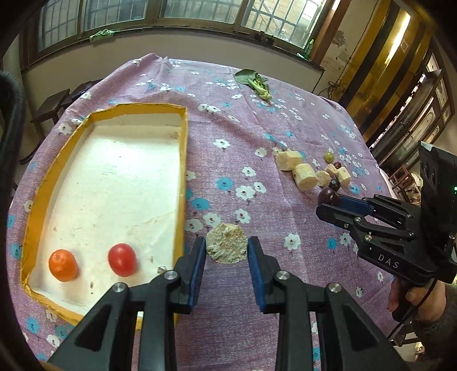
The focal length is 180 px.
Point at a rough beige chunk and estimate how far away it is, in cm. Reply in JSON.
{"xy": [227, 240], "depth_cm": 11.8}
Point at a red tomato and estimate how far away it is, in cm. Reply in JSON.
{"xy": [121, 255], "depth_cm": 13.4}
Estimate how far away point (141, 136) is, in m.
0.25
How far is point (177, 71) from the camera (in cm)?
44.0
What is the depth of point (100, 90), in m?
0.26
